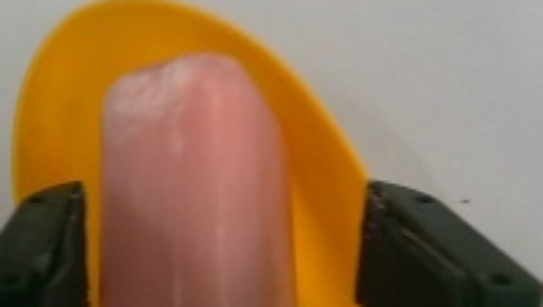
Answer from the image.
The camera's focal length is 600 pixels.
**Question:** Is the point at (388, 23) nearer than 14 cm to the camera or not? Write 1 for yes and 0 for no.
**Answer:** 0

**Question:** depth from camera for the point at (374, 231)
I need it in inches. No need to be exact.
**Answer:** Maybe 4 in.

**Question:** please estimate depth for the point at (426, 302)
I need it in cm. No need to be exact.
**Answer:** About 8 cm.

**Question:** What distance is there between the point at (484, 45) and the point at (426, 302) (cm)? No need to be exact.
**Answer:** Straight line: 14 cm.

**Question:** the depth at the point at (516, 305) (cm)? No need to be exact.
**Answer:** I'd estimate 7 cm.

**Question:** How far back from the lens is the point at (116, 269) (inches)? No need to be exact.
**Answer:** Approximately 3 in.

